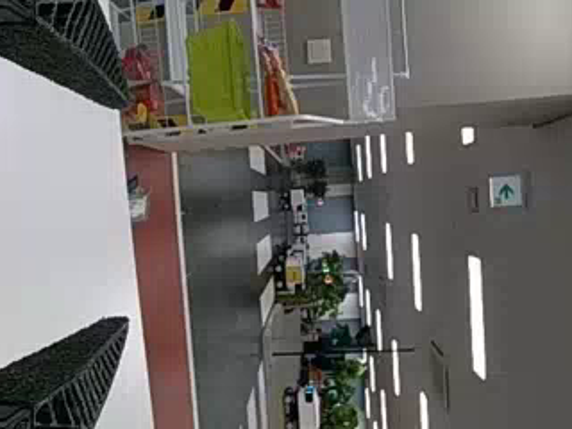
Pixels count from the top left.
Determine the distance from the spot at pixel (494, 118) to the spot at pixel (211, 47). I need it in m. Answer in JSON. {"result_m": 1.91}
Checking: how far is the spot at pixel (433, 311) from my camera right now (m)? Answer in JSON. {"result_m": 5.60}
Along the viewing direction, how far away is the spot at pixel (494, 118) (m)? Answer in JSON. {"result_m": 2.46}
